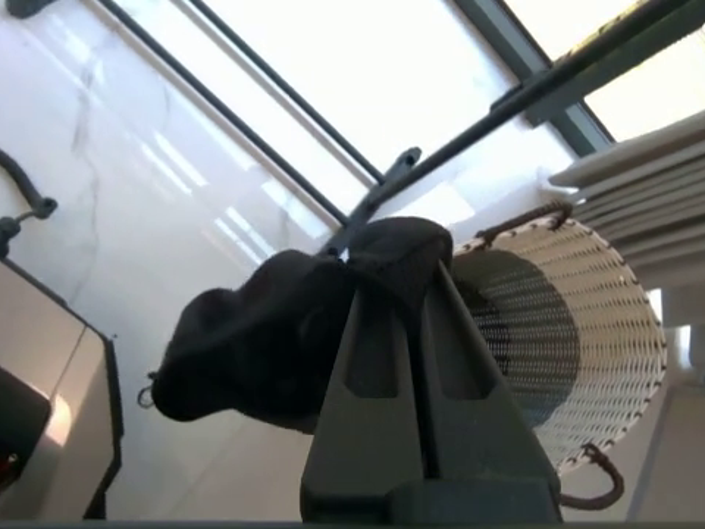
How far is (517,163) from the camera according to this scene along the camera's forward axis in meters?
1.190

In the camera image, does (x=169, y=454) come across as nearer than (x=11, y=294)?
No

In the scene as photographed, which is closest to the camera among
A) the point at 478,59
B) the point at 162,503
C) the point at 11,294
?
the point at 11,294

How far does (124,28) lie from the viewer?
863 millimetres

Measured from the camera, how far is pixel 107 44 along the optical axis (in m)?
0.846

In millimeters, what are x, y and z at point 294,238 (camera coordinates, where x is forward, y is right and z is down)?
(933, -113, -51)

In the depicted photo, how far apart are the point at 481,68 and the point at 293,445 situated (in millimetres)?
980

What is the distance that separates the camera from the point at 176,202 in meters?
0.851

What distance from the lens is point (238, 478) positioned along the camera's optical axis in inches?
31.87

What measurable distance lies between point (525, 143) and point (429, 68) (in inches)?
12.44

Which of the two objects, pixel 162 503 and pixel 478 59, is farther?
pixel 478 59

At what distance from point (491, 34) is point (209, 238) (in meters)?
0.873

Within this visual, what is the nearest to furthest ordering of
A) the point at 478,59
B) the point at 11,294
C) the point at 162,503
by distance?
the point at 11,294
the point at 162,503
the point at 478,59

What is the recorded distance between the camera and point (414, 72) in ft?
3.603

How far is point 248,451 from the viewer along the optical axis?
824 mm

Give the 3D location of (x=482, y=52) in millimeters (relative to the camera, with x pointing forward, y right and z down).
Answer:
(1187, 329, -537)

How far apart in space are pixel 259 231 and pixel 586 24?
3.017ft

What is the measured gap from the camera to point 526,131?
47.88 inches

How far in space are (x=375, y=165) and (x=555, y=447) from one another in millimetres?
640

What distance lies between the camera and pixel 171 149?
86.3 centimetres

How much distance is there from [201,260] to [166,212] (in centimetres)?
10.5

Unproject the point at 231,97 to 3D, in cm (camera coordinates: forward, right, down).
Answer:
(92.2, -23.5, -32.5)

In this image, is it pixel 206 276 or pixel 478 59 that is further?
pixel 478 59
